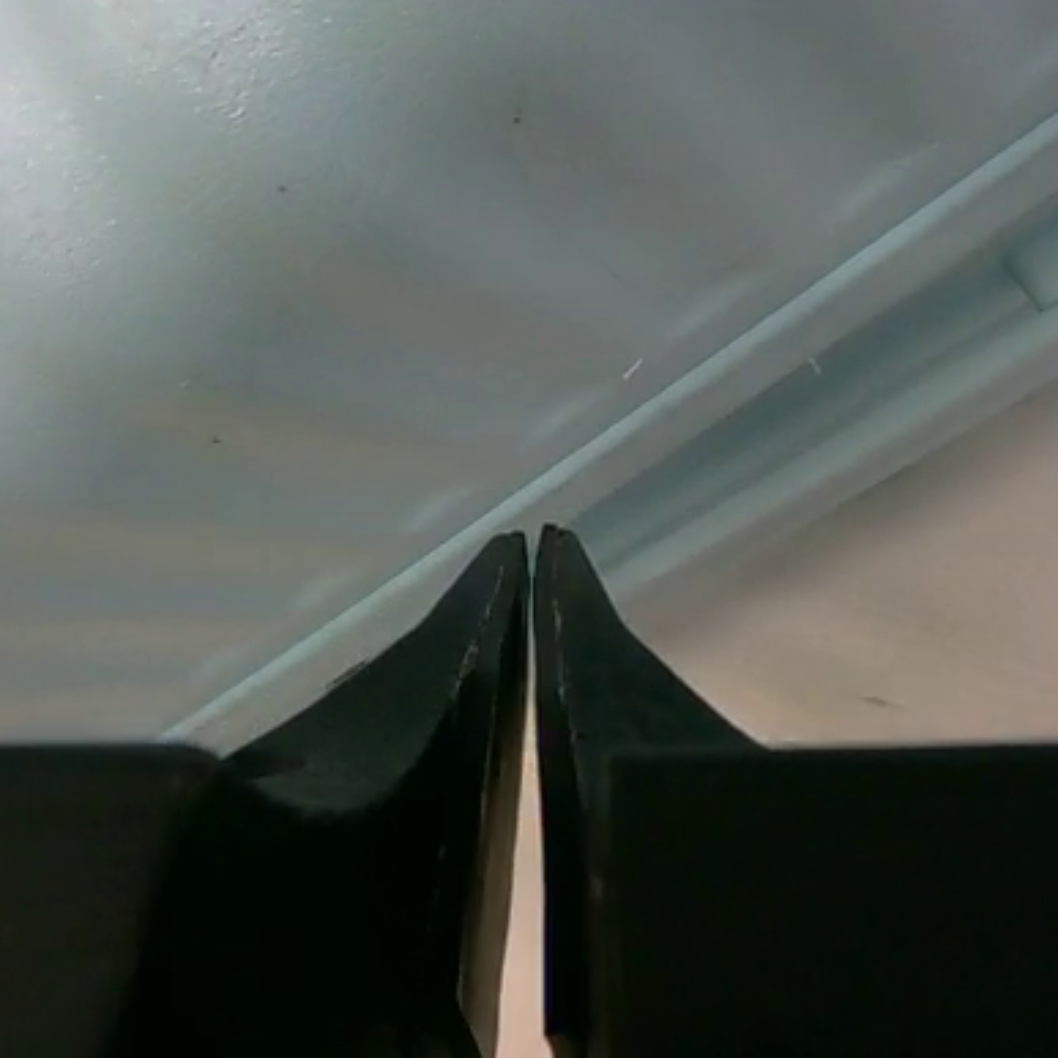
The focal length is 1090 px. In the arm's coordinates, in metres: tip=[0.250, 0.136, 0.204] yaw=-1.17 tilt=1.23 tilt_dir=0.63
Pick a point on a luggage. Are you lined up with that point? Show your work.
Luggage: at (375, 102)
Spot straight below the gripper: (922, 631)
Error right in the picture ≈ 0.010 m, after correcting for the viewing angle (in raw pixels, the point is left of the landing spot)
Error up in the picture ≈ 0.044 m
Picture right, in the arm's axes = (cos(yaw), sin(yaw)) = (cos(-1.17), sin(-1.17)) = (0.390, -0.921)
Picture up, in the arm's axes = (-sin(yaw), cos(yaw)) = (0.921, 0.390)
Move = error right · picture right + error up · picture up = 0.010 · (0.390, -0.921) + 0.044 · (0.921, 0.390) = (0.044, 0.008) m
Target = tip + move = (0.250, 0.136) + (0.044, 0.008) = (0.294, 0.144) m
Distance to move = √(0.044² + 0.008²) = 0.045 m
Lined up (within 0.02 m)? 0.045 ≥ 0.02, so no
